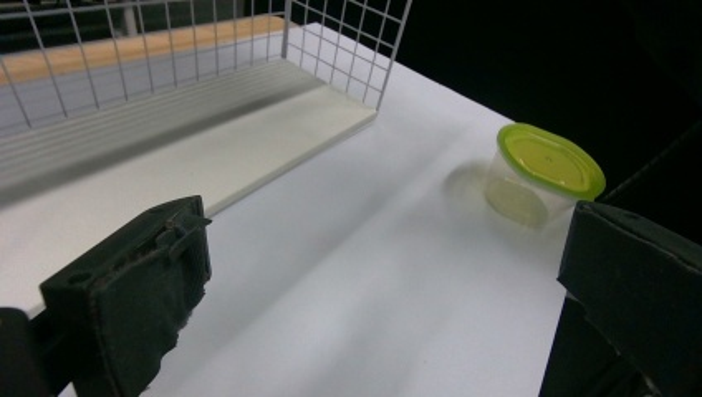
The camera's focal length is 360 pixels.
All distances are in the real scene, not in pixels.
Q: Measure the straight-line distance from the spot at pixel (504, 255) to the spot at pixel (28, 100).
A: distance from the spot at pixel (504, 255) to the spot at pixel (28, 100) is roughly 0.434 m
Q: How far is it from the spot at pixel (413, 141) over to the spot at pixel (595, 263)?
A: The real-world distance between the spot at pixel (413, 141) and the spot at pixel (595, 263) is approximately 0.352 m.
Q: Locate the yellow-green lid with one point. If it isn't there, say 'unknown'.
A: (537, 174)
